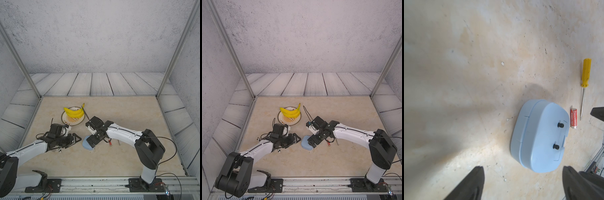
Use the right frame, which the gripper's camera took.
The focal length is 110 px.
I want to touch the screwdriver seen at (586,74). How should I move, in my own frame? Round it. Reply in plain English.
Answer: 17 centimetres to the right, 3 centimetres up and 23 centimetres forward from the fingertips.
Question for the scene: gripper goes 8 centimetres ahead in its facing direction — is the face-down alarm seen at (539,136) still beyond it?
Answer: No.
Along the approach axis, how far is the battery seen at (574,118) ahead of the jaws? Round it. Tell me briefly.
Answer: Roughly 17 centimetres.
